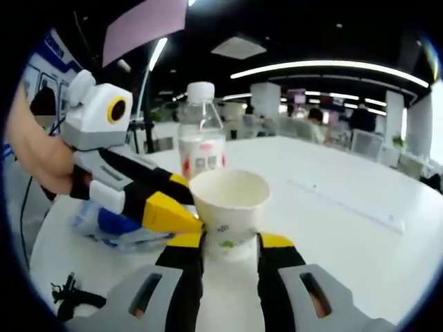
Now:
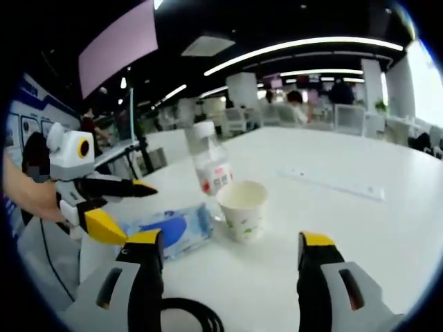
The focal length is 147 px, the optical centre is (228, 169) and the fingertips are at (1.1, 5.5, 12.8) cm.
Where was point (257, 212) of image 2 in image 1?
[246, 218]
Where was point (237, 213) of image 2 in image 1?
[214, 212]
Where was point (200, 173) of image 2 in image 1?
[181, 146]
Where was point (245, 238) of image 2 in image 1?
[223, 255]
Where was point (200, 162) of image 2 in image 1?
[185, 132]
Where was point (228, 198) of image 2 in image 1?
[209, 189]
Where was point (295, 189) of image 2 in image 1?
[304, 202]
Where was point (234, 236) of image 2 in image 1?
[208, 247]
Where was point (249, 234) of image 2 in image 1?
[230, 250]
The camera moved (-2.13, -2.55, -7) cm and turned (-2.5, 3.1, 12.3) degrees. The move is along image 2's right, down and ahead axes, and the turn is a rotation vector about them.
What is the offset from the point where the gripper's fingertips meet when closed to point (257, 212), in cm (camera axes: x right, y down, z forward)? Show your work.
Match in image 1: (246, 218)
Lens distortion: small
Without the rotation = (246, 218) rotated by (2.5, -3.1, -12.3) degrees = (247, 207)
Disparity in x = 247 - 257 = -10 px
Pixels from centre = 247 - 228 = 19 px
Depth = (focal length * move right - pixels from centre * move ahead) / disparity = (147 * (-2.13) - 19 * (-7)) / (-10) = (-313.11 - (-133)) / (-10) = -180.11 / (-10) = 18.0 cm
Right of the camera ~ 3.6 cm
Down from the camera ~ 5.6 cm
From the fingertips = (right, down, depth) - fingertips = (3.6, 5.6, 18.0) - (1.1, 5.5, 12.8) = (2.5, 0.1, 5.2) cm
Would the fingertips close on that exact spot? no
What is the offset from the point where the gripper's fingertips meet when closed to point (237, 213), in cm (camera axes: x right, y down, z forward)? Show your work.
Match in image 1: (214, 212)
Lens distortion: small
Without the rotation = (214, 212) rotated by (2.5, -3.1, -12.3) degrees = (215, 208)
Disparity in x = 215 - 237 = -22 px
Pixels from centre = 215 - 228 = -13 px
Depth = (focal length * move right - pixels from centre * move ahead) / disparity = (147 * (-2.13) - (-13) * (-7)) / (-22) = (-313.11 - 91) / (-22) = -404.11 / (-22) = 18.4 cm
Right of the camera ~ 1.1 cm
Down from the camera ~ 5.8 cm
From the fingertips = (right, down, depth) - fingertips = (1.1, 5.8, 18.4) - (1.1, 5.5, 12.8) = (0.0, 0.3, 5.6) cm
Would the fingertips close on that exact spot? no
